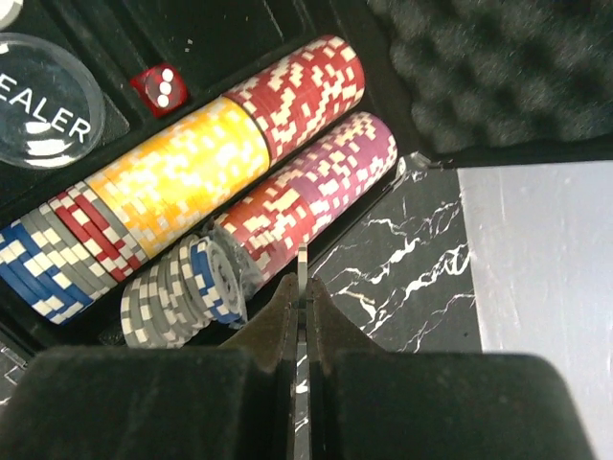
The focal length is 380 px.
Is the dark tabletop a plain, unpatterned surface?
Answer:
No, it has white marble-like veins.
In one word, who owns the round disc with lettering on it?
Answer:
Unknown
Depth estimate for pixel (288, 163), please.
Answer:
~0.193 m.
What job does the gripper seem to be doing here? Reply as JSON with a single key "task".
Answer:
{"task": "sorting or packing poker chips in a case"}
